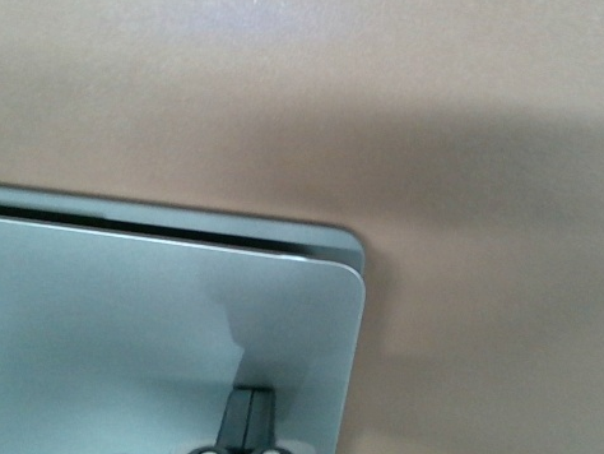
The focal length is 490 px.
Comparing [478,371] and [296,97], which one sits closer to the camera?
[296,97]

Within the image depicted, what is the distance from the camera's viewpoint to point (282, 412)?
17.5 centimetres

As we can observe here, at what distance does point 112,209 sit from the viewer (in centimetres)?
15.9

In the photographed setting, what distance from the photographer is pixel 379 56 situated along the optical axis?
0.146m

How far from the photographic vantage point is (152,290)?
0.160 metres

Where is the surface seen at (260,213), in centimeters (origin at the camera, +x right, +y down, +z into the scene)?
(-1.4, -0.4, 16.3)

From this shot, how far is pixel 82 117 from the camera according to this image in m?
0.156

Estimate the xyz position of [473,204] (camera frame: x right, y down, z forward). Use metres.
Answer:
(0.054, -0.007, 0.159)

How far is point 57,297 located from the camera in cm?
16.3

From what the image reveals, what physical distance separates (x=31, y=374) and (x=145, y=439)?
0.048 meters

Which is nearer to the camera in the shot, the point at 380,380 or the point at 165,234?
the point at 165,234

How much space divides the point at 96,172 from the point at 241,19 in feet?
0.223

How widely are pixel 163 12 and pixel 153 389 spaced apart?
0.125 metres

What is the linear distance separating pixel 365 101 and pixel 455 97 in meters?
0.027

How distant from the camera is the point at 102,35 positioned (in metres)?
0.148

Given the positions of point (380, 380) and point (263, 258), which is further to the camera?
point (380, 380)

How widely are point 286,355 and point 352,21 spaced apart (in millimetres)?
107

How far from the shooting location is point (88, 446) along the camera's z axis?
0.183 m

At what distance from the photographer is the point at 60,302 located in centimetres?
16.3

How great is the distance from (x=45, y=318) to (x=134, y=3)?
4.20 inches

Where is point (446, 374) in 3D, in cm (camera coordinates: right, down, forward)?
(5.3, 5.4, 17.9)
